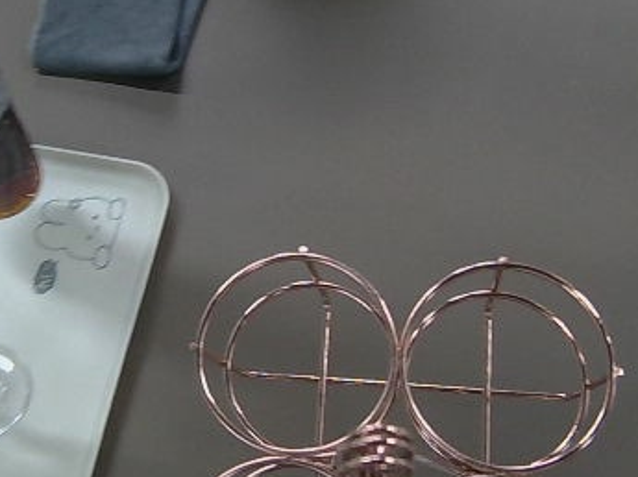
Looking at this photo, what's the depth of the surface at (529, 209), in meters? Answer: About 0.651 meters from the camera.
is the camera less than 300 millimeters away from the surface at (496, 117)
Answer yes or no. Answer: No.
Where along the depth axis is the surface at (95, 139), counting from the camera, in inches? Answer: Approximately 27.0 inches.
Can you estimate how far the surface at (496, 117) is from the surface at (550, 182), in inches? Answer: Straight line: 2.7 inches.
